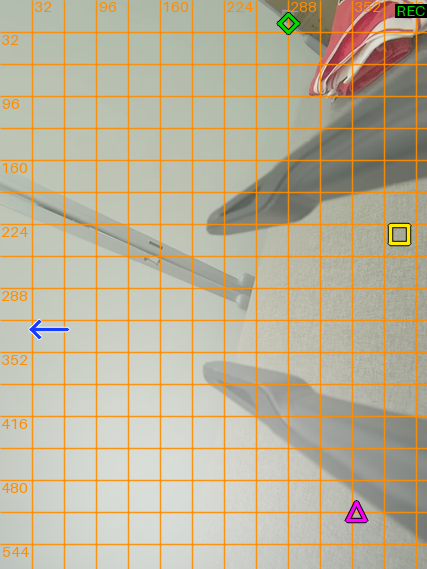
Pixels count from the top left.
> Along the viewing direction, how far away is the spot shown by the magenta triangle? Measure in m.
about 0.221m
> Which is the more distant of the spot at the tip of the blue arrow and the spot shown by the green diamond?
the spot shown by the green diamond
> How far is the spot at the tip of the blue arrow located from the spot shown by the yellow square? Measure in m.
about 0.553m
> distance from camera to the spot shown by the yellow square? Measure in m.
about 0.290m
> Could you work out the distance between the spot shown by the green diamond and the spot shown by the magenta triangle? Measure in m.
about 1.360m
